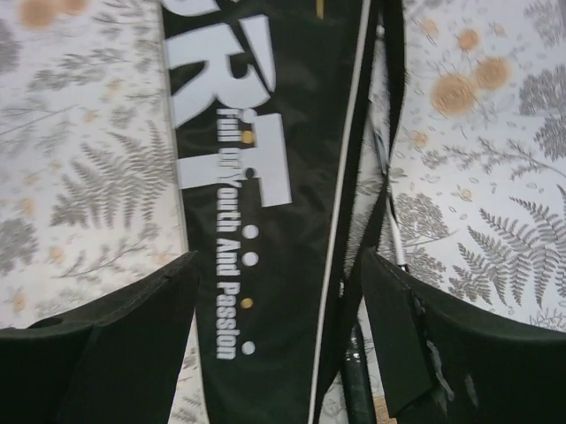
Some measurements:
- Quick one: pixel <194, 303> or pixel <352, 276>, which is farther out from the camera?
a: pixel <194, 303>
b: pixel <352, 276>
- b
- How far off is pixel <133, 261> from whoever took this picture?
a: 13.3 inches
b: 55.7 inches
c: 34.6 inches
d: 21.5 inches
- a
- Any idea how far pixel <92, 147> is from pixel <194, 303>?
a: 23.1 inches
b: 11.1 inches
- b
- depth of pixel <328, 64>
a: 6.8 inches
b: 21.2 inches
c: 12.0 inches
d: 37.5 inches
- c
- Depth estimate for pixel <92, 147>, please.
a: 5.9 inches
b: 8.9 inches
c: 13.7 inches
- c
